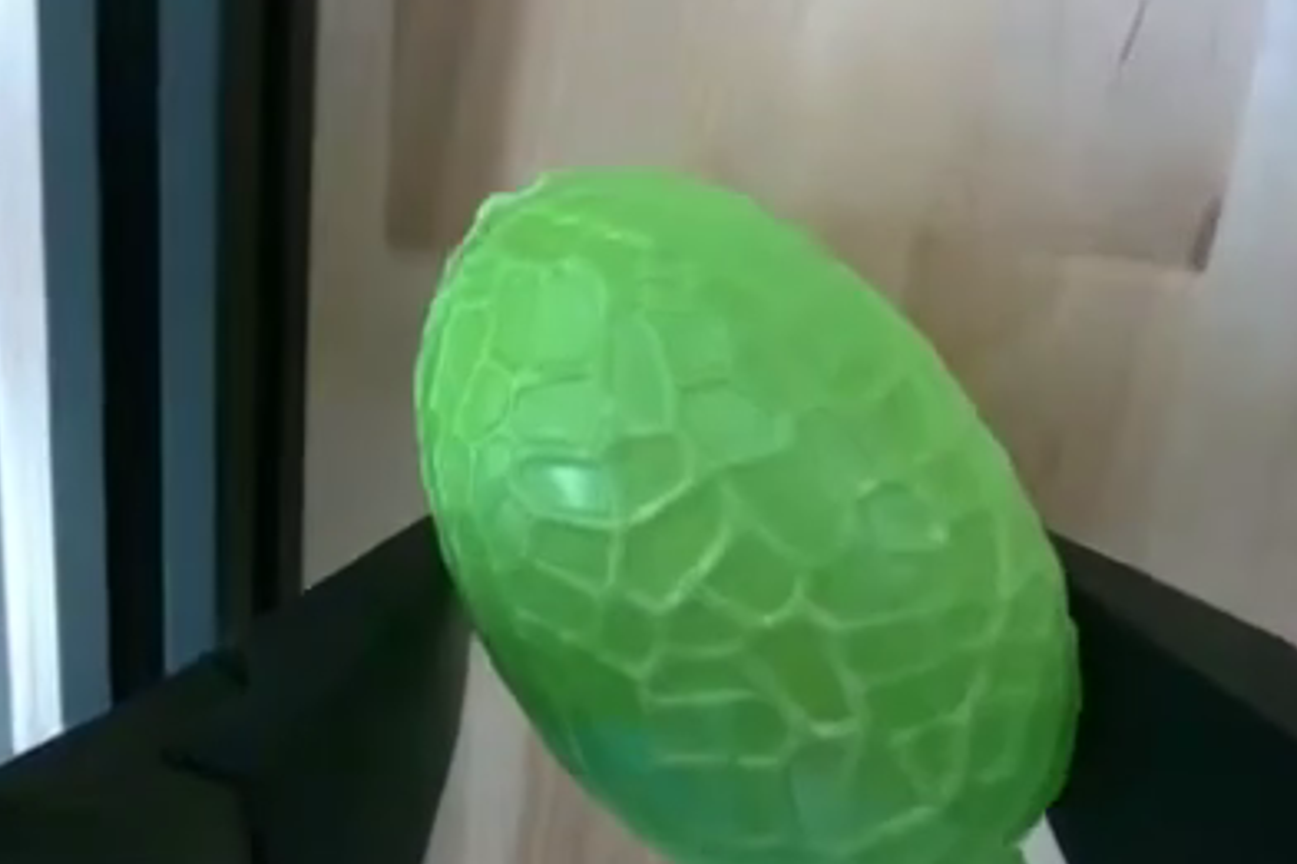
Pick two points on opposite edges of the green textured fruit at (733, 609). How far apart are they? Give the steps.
Physical size: about 4.3 cm
Endpoints: (527, 713), (1012, 470)
Size in pixels = sqrt((1012 - 527)^2 + (713 - 470)^2) = 542 px
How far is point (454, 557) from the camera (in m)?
0.089
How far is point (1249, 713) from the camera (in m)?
0.067
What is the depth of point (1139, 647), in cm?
7.8
